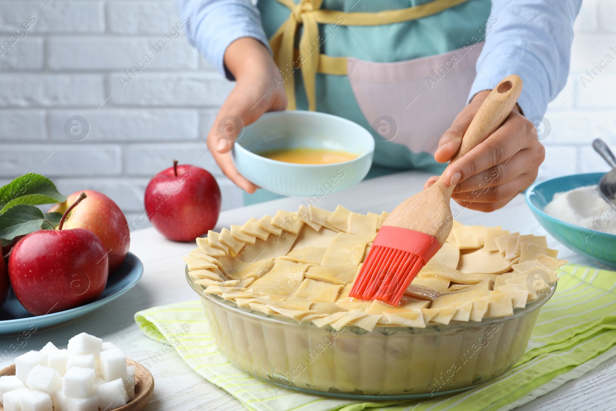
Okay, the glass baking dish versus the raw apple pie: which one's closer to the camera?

glass baking dish

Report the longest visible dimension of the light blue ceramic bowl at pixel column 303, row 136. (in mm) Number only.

143

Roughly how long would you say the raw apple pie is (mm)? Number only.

284

